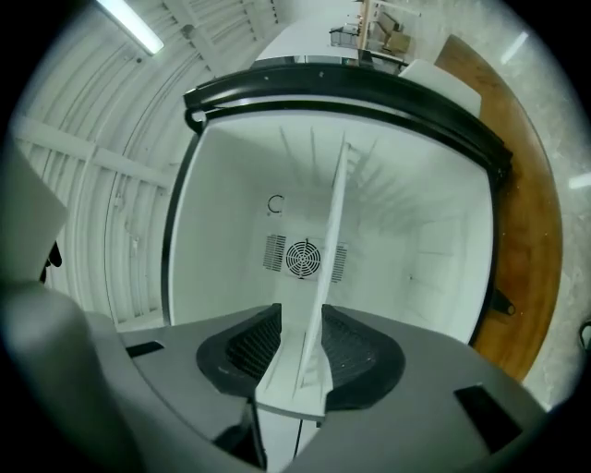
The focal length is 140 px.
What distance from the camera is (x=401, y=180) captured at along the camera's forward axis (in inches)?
7.45

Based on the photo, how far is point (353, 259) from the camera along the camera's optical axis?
1.005ft

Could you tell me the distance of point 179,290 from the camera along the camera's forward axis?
0.511 ft

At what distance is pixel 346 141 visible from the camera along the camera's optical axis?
0.149 metres

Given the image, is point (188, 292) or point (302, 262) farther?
point (302, 262)

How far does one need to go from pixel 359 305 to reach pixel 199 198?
15.14 inches

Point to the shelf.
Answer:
[326, 276]

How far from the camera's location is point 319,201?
309 millimetres

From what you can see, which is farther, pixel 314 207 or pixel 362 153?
pixel 314 207

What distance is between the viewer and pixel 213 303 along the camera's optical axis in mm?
233

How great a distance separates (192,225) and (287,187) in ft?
0.719

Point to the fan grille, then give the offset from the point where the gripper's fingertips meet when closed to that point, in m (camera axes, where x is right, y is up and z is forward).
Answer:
(305,260), offset (0.023, 0.000, 0.204)

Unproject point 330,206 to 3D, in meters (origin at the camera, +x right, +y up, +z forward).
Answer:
(0.072, 0.068, 0.304)

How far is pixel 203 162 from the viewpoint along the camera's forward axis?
0.531 ft

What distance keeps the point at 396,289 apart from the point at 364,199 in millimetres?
229

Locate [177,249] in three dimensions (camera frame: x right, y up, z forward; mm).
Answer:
(-159, -18, 151)

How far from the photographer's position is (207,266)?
0.696 feet

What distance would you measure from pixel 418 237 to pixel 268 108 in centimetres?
37.3

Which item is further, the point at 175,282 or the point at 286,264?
the point at 286,264
